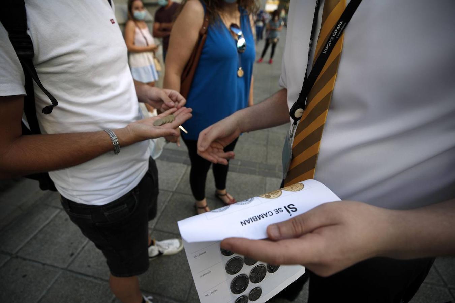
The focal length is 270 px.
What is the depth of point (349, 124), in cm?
69.6
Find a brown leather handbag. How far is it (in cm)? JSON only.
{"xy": [193, 60], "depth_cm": 134.1}
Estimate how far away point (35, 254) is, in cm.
161.4
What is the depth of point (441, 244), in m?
0.558
